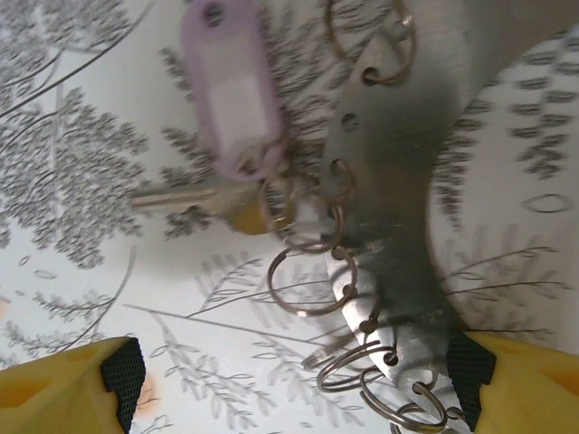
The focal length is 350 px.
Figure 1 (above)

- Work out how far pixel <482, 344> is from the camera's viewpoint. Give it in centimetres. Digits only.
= 7.9
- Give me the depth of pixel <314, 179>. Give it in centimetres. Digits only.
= 9.4
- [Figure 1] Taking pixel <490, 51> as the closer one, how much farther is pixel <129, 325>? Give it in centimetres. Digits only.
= 4.5
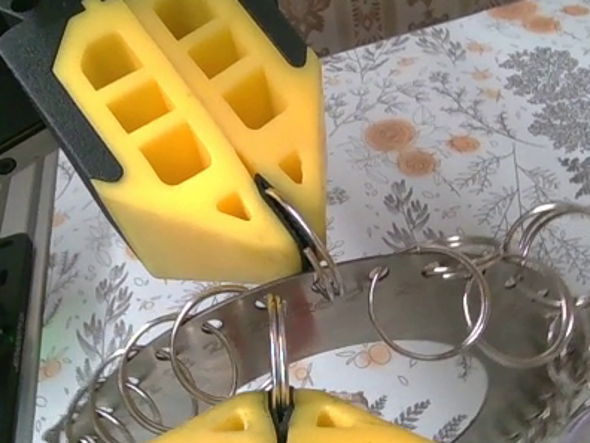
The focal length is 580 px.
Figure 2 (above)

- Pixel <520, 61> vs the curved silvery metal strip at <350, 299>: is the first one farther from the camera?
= yep
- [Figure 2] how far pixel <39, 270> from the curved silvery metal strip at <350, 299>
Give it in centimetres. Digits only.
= 35.2
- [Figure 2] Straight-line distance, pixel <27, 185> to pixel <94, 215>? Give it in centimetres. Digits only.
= 8.9
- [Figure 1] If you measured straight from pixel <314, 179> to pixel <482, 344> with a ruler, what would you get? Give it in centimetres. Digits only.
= 5.6
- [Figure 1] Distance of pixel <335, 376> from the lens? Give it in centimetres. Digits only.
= 10.7
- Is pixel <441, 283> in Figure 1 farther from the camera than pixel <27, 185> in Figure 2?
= nope
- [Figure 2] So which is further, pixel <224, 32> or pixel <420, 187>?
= pixel <420, 187>
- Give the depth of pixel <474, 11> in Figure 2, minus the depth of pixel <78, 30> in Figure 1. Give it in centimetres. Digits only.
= 55.7
